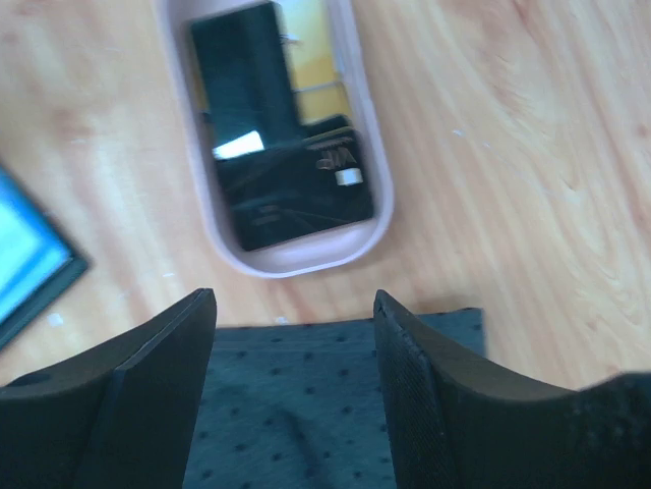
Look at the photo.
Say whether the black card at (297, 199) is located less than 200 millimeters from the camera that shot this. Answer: No
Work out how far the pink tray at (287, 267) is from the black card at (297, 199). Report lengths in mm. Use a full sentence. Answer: The distance separating the pink tray at (287, 267) and the black card at (297, 199) is roughly 42 millimeters.
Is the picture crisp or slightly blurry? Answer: Slightly blurry
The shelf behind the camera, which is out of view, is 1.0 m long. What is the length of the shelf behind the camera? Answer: The shelf behind the camera is 1.0 m long.
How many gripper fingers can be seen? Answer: Two
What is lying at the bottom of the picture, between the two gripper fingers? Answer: A dark spotted cloth
